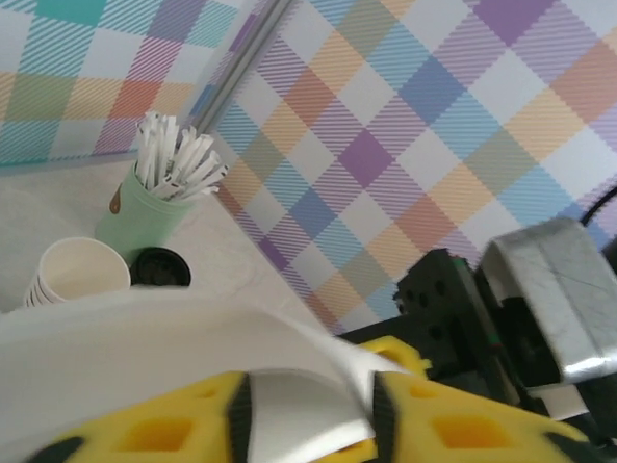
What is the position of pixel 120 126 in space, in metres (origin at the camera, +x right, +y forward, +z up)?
(-0.364, 0.788, 0.203)

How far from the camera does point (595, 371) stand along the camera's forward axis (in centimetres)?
9.9

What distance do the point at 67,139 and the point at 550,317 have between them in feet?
2.624

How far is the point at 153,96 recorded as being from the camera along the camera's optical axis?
0.788 metres

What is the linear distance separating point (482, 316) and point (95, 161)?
809 mm

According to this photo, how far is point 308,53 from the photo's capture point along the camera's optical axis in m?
0.829

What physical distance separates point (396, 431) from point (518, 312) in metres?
0.076

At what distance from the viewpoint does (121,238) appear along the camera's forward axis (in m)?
0.632

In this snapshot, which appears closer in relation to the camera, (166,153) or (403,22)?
(166,153)

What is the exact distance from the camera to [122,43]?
2.088 feet

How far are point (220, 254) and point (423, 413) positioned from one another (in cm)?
78.1

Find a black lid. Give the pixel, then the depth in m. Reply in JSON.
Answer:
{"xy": [160, 267], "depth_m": 0.656}

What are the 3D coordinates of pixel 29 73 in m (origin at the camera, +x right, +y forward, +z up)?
(-0.387, 0.565, 0.220)

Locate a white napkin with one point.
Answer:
(137, 340)

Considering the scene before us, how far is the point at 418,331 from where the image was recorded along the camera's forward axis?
159 millimetres

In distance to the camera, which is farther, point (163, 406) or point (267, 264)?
point (267, 264)

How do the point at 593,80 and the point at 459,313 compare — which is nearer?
the point at 459,313

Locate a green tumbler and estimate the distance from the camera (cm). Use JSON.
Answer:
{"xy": [148, 215], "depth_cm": 60.3}

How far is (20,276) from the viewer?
1.799 feet

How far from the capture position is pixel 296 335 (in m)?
0.093
